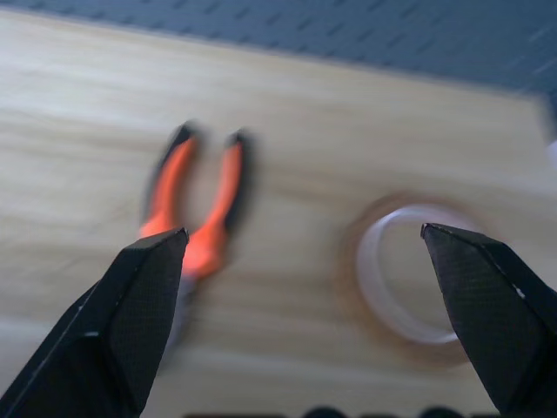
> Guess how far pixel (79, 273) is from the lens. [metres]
0.176 metres
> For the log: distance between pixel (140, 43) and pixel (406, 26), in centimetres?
20.3 centimetres
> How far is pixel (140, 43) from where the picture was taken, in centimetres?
25.9 centimetres
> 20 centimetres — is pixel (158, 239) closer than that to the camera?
Yes
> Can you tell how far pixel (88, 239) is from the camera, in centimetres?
18.4 centimetres
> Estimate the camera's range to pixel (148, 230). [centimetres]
17.6 centimetres
